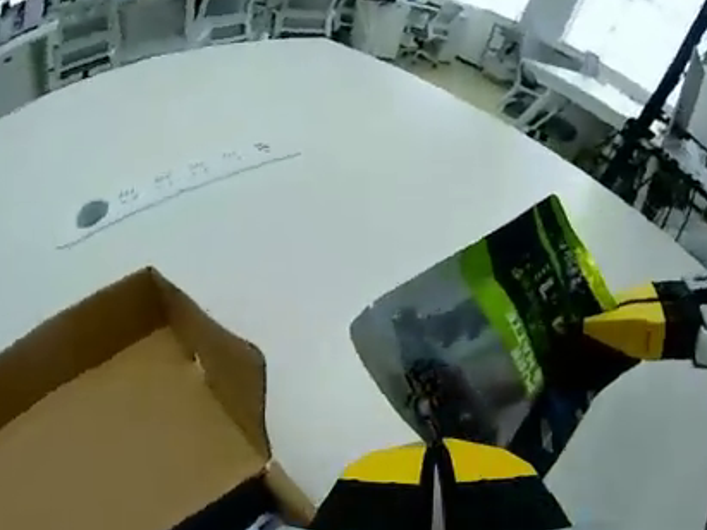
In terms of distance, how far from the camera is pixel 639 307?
0.473 ft

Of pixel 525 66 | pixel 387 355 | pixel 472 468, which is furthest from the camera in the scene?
pixel 525 66

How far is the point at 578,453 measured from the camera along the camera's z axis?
0.636 feet

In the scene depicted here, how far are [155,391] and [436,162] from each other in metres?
0.41

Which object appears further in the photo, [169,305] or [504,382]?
[169,305]

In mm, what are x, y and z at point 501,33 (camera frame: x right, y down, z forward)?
(1775, -3163, 3875)

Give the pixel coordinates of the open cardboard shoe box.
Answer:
(83, 439)

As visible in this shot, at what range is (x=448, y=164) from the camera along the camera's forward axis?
1.481 feet

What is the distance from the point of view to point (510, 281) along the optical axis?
6.14 inches

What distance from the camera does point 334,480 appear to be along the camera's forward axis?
0.587ft

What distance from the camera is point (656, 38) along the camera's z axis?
255.7 cm

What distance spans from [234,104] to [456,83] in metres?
3.75

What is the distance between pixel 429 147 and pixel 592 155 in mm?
2161

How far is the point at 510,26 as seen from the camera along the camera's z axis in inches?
149.30

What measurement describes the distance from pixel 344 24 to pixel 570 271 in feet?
12.29

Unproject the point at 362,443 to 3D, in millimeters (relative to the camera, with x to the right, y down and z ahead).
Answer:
(1, 104, 196)

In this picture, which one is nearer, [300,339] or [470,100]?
[300,339]

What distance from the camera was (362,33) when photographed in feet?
10.11
